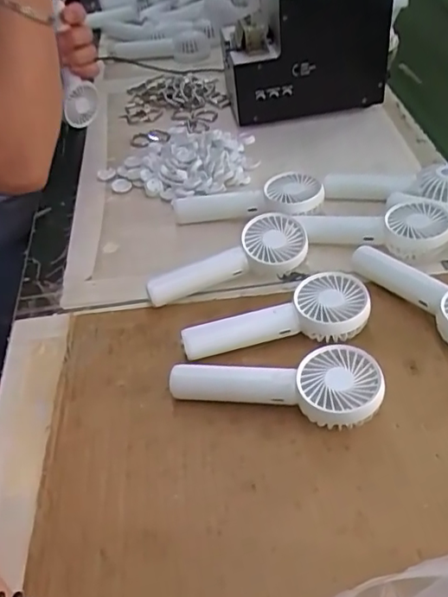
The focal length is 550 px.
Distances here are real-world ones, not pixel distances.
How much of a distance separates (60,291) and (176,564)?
272 millimetres

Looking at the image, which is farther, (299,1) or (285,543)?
(299,1)

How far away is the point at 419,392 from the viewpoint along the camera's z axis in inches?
15.17

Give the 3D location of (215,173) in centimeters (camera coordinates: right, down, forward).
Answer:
(-0.8, -13.2, 59.3)

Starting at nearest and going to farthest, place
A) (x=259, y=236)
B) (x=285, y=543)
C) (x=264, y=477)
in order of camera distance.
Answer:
(x=285, y=543), (x=264, y=477), (x=259, y=236)

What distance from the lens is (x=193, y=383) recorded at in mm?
383

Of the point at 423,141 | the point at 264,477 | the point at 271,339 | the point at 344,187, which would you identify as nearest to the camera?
the point at 264,477

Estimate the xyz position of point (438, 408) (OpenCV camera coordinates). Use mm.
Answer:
(148, 76, 374)

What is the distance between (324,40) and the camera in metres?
0.626

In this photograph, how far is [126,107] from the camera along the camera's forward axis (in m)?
0.731

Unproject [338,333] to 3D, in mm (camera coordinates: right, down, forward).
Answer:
(86, 27, 410)

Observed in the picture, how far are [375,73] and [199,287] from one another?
0.375m

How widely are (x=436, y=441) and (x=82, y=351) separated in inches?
10.63

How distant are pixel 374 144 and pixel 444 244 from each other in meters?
0.231

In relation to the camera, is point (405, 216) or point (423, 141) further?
point (423, 141)

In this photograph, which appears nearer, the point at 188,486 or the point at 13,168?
the point at 188,486

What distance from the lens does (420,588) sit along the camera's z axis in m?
0.197

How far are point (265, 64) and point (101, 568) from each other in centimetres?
54.1

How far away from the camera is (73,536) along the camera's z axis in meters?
0.328

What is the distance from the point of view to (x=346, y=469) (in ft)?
1.127

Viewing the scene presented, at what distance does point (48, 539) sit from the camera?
1.078 feet

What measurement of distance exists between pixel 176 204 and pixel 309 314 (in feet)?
0.697

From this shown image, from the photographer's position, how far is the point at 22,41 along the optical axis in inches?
21.74
